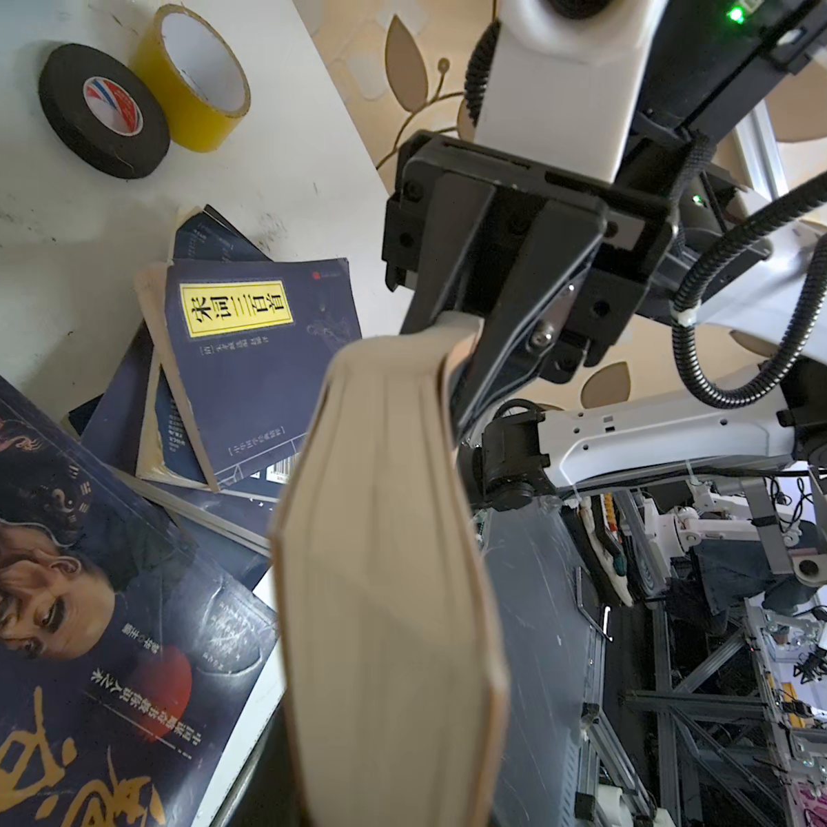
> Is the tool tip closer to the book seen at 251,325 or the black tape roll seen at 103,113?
closer: the book
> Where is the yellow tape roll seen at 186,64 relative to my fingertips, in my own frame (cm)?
It's 14.4 cm left, 15.5 cm up and 38.8 cm forward.
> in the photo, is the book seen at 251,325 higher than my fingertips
Yes.
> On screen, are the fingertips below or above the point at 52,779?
In the image, the fingertips are above the point at 52,779.
